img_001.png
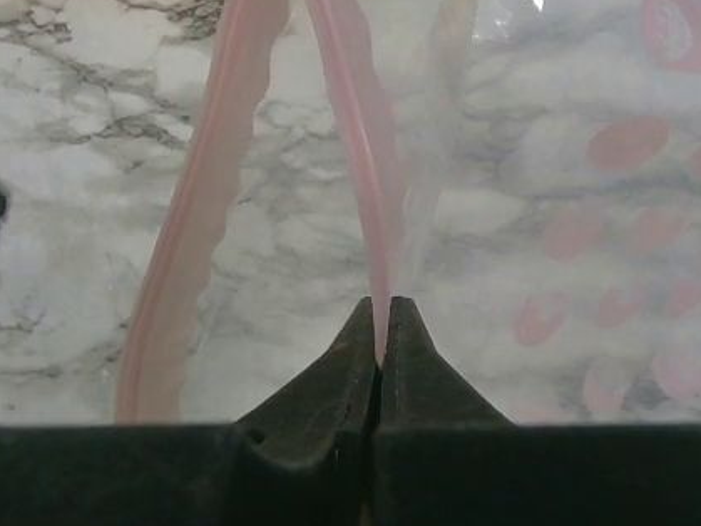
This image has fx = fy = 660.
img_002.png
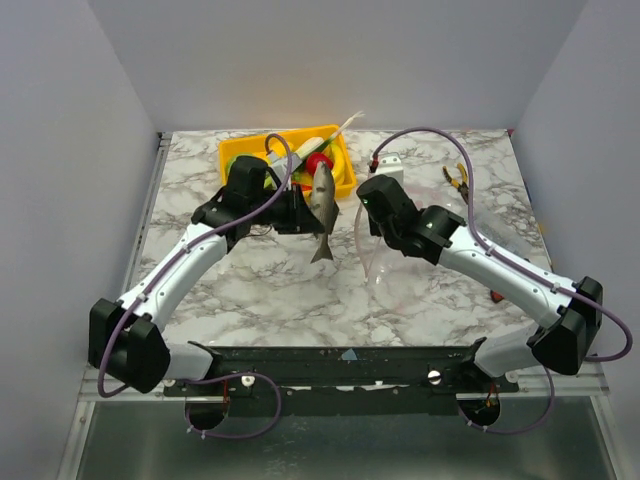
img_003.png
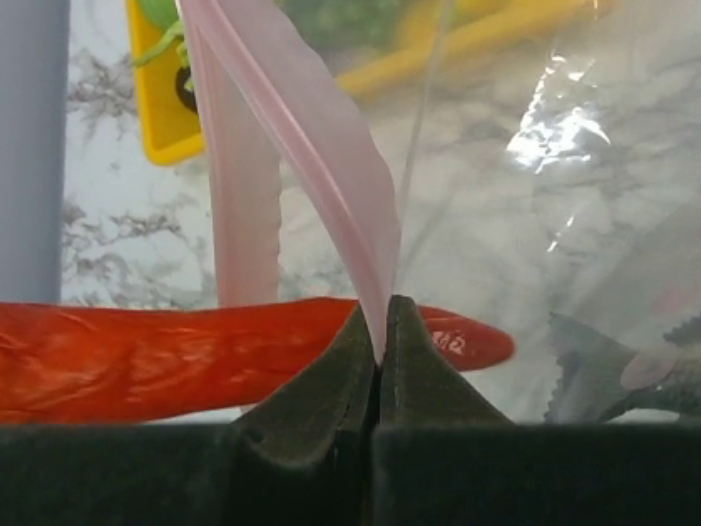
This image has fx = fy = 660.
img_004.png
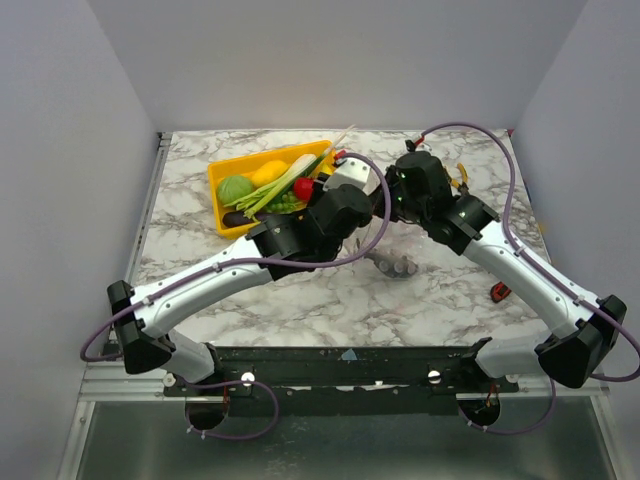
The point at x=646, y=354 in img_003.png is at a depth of 12.5 inches.
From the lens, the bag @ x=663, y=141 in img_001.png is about 14.1 inches away.
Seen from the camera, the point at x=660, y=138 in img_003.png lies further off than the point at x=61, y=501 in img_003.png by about 11.6 inches.
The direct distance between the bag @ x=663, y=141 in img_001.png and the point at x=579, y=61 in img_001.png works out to 2.6 inches.
